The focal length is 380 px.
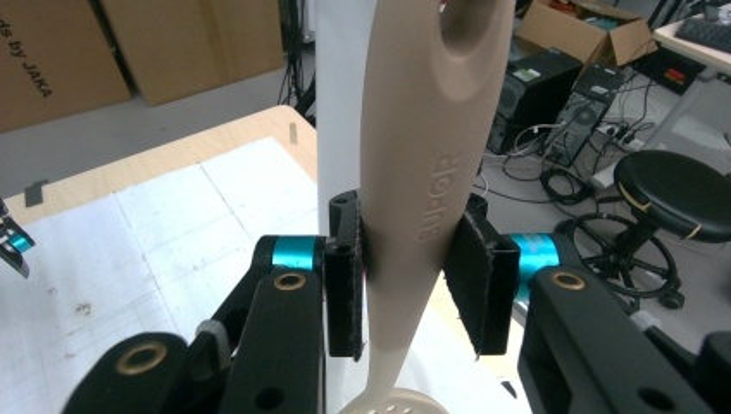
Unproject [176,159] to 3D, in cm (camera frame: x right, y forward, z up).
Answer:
(-31.9, 63.3, 8.0)

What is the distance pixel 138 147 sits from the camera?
1554 mm

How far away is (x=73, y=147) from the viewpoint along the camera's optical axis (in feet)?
5.01

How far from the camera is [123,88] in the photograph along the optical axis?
5.632 feet

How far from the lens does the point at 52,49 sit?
1.47 meters

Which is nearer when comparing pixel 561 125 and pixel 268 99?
pixel 561 125

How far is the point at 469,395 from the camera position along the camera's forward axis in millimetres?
397

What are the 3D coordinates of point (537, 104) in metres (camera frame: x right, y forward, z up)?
(0.717, 1.558, 0.426)

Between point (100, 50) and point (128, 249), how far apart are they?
152.1 cm

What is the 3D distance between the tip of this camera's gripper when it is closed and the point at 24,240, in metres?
0.36

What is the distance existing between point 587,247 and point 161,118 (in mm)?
1847

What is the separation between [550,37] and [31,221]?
8.477ft

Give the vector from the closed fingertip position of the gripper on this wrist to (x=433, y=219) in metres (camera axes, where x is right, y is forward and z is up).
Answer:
(0.007, -0.028, 0.004)

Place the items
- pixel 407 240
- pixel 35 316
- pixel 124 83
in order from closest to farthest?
pixel 407 240 → pixel 35 316 → pixel 124 83

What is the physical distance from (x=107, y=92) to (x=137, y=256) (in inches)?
62.60

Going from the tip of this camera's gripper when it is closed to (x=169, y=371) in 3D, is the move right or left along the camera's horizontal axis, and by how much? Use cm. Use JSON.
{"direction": "left", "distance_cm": 3.5}

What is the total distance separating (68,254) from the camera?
484 mm

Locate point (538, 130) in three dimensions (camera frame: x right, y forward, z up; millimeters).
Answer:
(759, 1633, 334)

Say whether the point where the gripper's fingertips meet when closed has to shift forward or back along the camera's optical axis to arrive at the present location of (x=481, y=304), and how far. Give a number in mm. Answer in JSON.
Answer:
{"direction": "back", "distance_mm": 32}

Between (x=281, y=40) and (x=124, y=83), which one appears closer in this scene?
(x=124, y=83)

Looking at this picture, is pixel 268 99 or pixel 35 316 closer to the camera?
pixel 35 316

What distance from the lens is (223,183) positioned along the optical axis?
58.5 cm

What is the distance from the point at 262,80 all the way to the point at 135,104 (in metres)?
0.61

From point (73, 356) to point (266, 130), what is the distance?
0.45 meters

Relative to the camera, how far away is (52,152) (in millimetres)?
1499

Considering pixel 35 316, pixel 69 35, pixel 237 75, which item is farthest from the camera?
pixel 237 75

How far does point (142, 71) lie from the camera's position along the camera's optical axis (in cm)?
163.2
